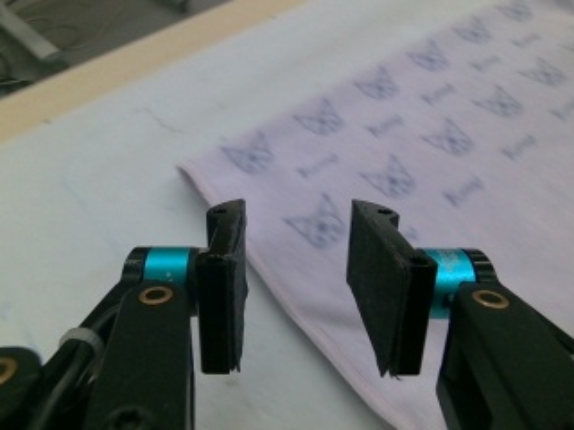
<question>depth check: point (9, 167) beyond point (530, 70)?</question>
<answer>no</answer>
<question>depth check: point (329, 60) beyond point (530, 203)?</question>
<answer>yes</answer>
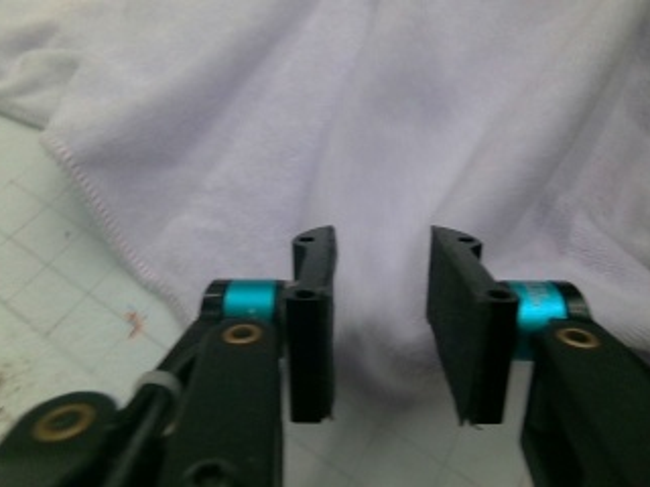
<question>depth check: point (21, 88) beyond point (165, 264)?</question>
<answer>yes</answer>
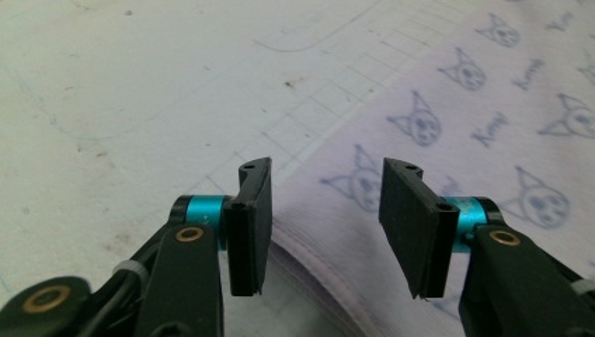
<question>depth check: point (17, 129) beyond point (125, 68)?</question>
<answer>no</answer>
